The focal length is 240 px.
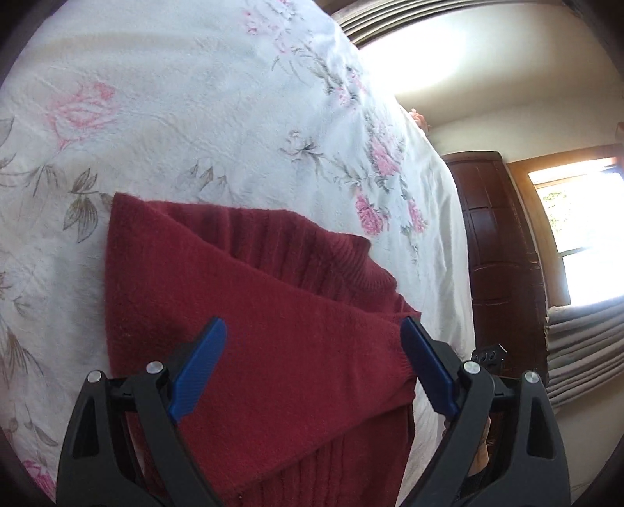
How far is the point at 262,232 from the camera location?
193 millimetres

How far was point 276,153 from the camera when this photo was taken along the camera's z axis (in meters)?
0.263

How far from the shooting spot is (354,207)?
0.377 m

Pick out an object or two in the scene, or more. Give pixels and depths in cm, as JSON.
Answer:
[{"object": "floral bedspread", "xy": [195, 117], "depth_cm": 17.4}, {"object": "red sweater", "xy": [242, 351], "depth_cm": 15.0}]

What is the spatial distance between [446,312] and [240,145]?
726mm

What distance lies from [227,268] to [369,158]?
1.446 feet

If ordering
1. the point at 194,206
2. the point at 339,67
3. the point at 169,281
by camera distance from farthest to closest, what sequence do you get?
the point at 339,67, the point at 194,206, the point at 169,281

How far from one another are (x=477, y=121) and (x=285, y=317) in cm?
213.0

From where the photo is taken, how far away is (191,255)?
0.136 m

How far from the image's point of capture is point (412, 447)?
1.197ft

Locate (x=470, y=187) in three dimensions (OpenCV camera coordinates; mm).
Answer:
(944, -427, 1186)

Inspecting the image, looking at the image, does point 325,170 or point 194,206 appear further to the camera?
point 325,170

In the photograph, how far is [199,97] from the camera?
0.588 feet

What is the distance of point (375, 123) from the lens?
0.607 metres

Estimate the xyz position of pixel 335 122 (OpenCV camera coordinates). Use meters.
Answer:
(0.040, -0.259, 0.408)

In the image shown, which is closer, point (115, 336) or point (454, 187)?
point (115, 336)

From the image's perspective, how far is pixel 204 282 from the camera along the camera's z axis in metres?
0.139

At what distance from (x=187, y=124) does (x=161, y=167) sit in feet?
0.182
